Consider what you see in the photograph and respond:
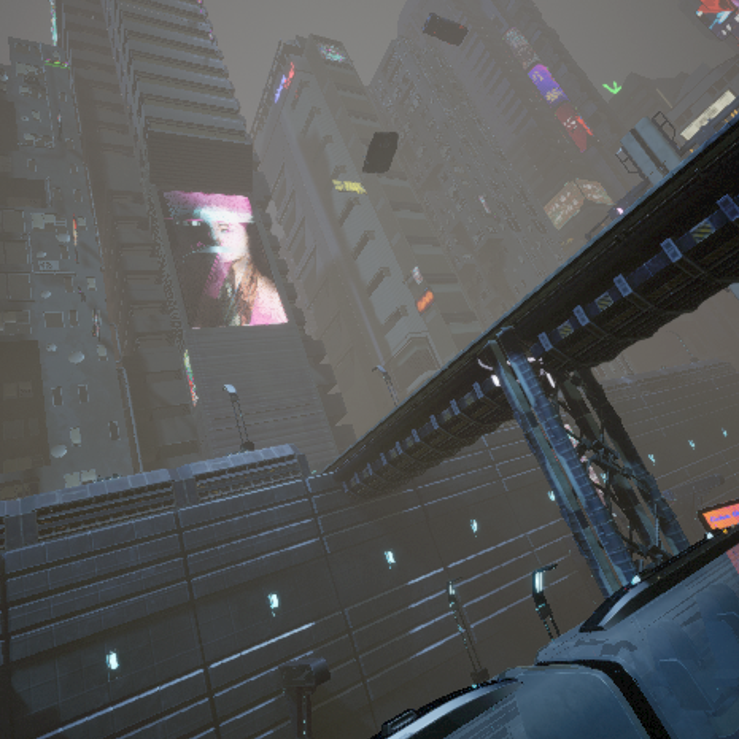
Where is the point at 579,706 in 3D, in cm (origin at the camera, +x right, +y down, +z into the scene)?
(294, 470, 738)

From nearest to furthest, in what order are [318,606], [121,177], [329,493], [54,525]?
1. [54,525]
2. [318,606]
3. [329,493]
4. [121,177]

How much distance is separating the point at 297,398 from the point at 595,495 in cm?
2852

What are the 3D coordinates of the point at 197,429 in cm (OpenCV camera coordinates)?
(-1264, 436, 3759)

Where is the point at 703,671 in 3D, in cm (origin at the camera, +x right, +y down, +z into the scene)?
(621, 559, 979)

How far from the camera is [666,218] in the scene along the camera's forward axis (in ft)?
36.5

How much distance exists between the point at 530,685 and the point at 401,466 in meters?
13.5

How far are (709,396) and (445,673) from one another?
36.9m

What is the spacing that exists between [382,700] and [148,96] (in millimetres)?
48600

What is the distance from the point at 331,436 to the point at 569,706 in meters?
32.5

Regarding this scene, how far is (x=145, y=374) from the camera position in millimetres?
38768

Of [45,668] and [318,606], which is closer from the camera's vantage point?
[45,668]

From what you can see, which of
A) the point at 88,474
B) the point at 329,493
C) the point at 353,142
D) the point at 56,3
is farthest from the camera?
the point at 353,142

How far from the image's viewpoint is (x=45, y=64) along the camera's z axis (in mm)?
46139

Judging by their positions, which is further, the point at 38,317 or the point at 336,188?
the point at 336,188

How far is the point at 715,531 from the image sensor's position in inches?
431

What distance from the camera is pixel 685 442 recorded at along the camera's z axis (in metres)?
41.3

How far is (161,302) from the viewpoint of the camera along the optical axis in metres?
42.2

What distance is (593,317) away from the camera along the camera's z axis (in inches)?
517

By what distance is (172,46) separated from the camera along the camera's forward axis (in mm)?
48907

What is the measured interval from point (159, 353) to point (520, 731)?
33.2 m

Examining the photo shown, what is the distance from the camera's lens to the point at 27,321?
115ft

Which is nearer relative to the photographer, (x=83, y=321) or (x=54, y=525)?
(x=54, y=525)
